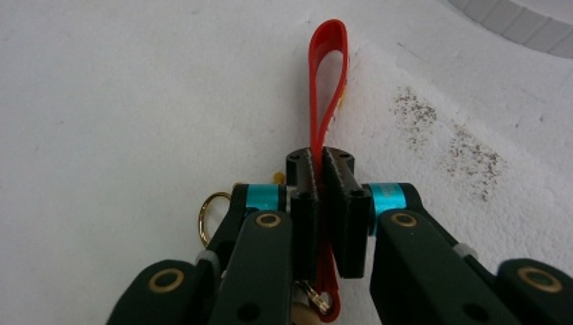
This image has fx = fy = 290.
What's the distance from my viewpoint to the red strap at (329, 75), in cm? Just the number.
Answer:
12.9
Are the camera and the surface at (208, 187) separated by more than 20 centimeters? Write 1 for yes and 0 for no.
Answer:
0
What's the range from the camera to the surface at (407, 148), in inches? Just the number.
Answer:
4.6
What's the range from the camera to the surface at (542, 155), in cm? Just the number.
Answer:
11.4
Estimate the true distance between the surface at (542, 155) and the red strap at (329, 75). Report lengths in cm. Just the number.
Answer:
9.0
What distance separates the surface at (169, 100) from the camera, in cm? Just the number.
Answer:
12.7
